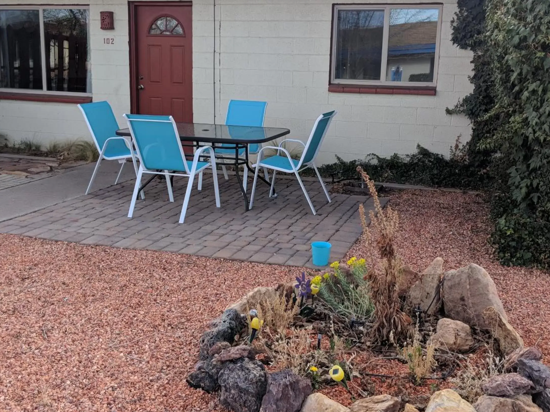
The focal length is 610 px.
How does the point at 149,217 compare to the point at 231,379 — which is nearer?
the point at 231,379

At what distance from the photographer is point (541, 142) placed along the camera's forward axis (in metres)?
4.29

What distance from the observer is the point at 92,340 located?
3.17 m

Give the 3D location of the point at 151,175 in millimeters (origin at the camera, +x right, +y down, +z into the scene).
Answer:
(-1476, -367, 7415)

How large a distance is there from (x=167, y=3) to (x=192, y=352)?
6.28m

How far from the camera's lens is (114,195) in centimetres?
648

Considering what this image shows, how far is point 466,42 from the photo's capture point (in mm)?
6952

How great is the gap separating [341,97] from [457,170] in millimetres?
1681

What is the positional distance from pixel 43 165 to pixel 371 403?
6792 millimetres

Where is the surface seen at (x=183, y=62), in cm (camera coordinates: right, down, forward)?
(-123, -194, 829)

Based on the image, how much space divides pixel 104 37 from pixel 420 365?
7278 millimetres

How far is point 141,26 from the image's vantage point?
8.38 m

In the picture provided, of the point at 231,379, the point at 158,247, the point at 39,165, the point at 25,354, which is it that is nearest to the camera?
the point at 231,379

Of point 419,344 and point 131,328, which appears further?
point 131,328

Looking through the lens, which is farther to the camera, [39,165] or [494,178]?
[39,165]

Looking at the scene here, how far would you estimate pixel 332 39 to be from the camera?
754cm

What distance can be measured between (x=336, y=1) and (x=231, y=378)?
233 inches

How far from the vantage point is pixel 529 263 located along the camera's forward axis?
4.36m

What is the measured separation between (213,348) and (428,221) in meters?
3.33

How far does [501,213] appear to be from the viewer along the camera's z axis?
5.02 meters

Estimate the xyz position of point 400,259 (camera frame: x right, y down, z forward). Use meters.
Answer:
(0.66, 0.28, 3.21)

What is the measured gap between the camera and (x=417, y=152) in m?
7.47

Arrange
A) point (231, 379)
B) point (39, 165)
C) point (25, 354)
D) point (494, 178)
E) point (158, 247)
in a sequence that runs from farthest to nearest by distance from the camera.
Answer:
point (39, 165)
point (494, 178)
point (158, 247)
point (25, 354)
point (231, 379)
